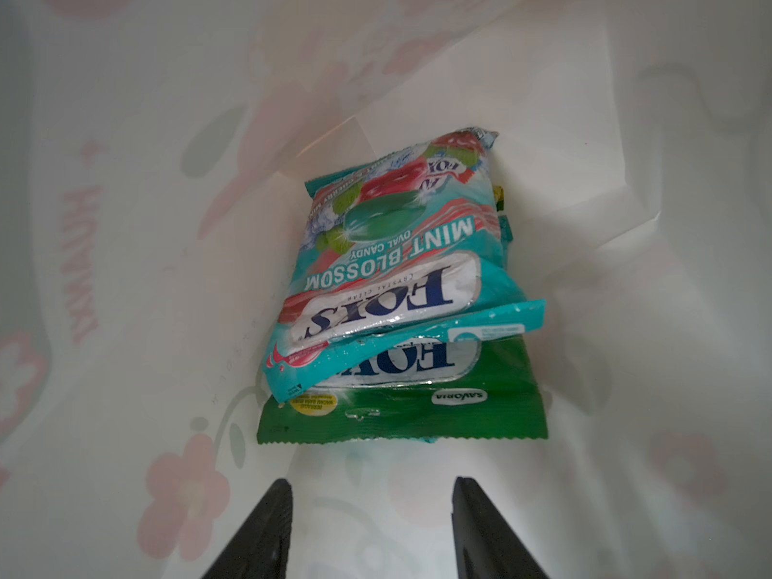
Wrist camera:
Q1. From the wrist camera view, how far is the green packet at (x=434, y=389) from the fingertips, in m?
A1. around 0.08 metres

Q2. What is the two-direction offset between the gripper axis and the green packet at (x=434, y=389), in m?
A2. 0.03 metres right / 0.02 metres down

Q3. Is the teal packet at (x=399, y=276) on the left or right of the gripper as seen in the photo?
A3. right

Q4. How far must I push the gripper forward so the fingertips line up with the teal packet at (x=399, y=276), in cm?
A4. around 10 centimetres

